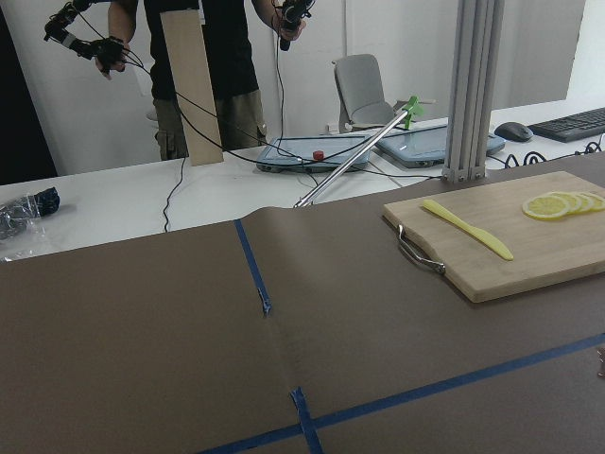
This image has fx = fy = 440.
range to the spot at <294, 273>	54.8 centimetres.
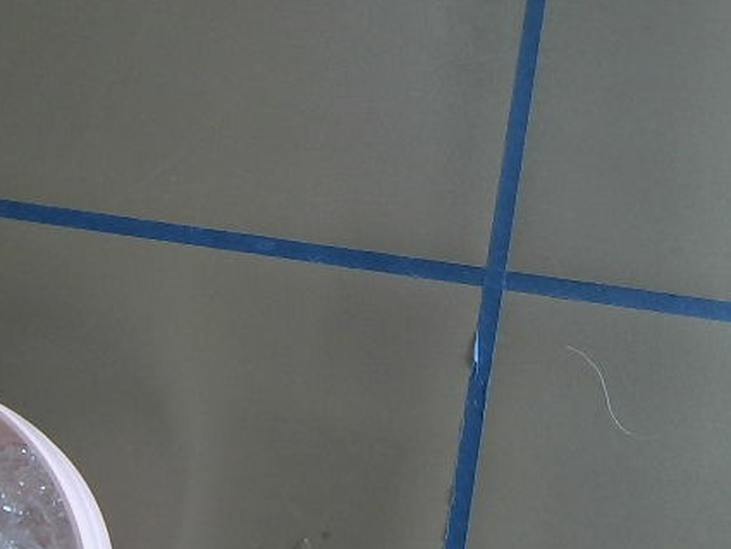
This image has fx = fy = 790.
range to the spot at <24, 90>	45.8 centimetres.
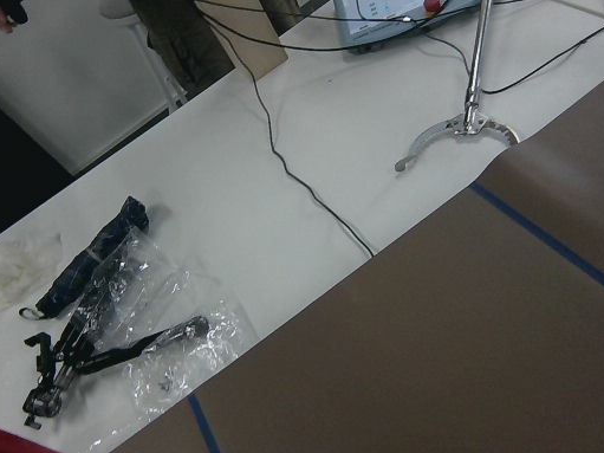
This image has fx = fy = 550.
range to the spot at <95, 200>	107.1 centimetres.
